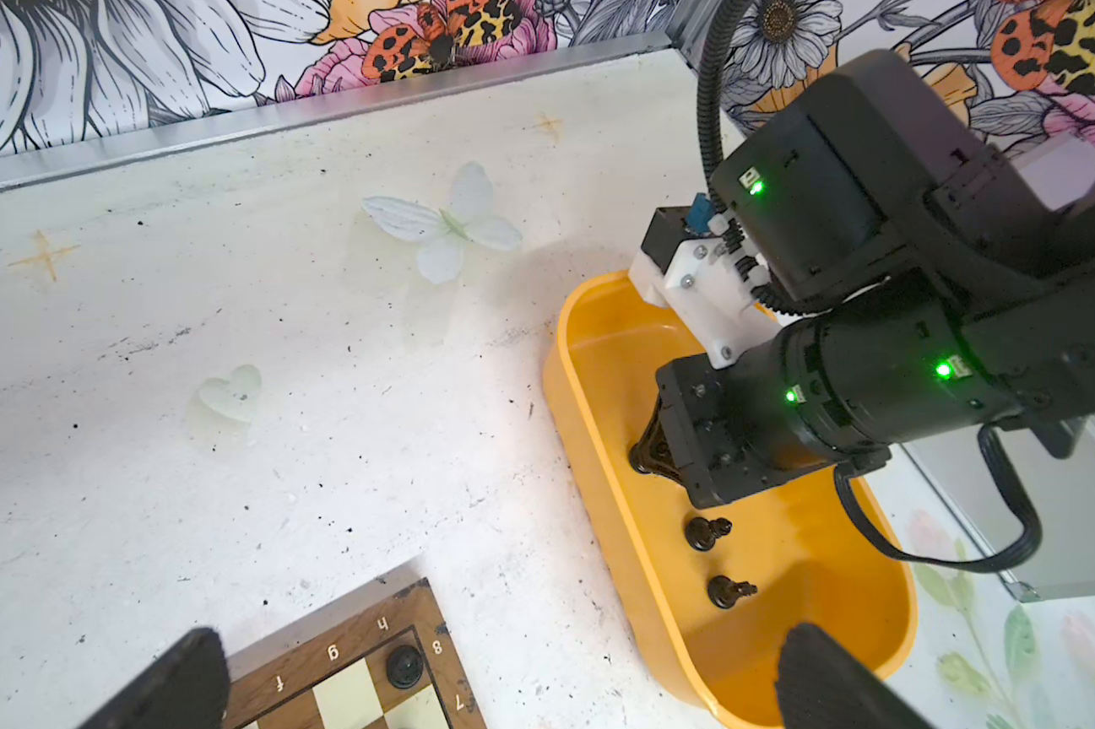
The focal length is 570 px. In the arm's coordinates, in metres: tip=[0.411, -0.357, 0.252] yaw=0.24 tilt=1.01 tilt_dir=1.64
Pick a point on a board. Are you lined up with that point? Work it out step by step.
Board: pixel (321, 710)
Where the gripper would land, going straight down: (385, 686)
Gap right in the picture ≈ -0.028 m
Gap up in the picture ≈ -0.009 m
Picture right, in the arm's axes = (cos(yaw), sin(yaw)) = (cos(0.24), sin(0.24)) = (0.971, 0.238)
Picture up, in the arm's axes = (-sin(yaw), cos(yaw)) = (-0.238, 0.971)
Move = gap right · picture right + gap up · picture up = -0.028 · (0.971, 0.238) + (-0.009) · (-0.238, 0.971) = (-0.025, -0.015) m
Goal = tip + move = (0.411, -0.357) + (-0.025, -0.015) = (0.386, -0.372) m
Distance to move = √((-0.025)² + (-0.015)²) = 0.029 m
Lined up (within 0.02 m)? 0.029 ≥ 0.02, so no
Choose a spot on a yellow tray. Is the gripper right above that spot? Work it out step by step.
Yellow tray: pixel (794, 548)
Where the gripper would land, going straight down: (385, 686)
Gap right in the picture ≈ 0.266 m
Gap up in the picture ≈ 0.073 m
Picture right, in the arm's axes = (cos(yaw), sin(yaw)) = (cos(0.24), sin(0.24)) = (0.971, 0.238)
Picture up, in the arm's axes = (-sin(yaw), cos(yaw)) = (-0.238, 0.971)
Move = gap right · picture right + gap up · picture up = 0.266 · (0.971, 0.238) + 0.073 · (-0.238, 0.971) = (0.241, 0.134) m
Goal = tip + move = (0.411, -0.357) + (0.241, 0.134) = (0.652, -0.223) m
Distance to move = √(0.241² + 0.134²) = 0.276 m
Lined up (within 0.02 m)? 0.276 ≥ 0.02, so no
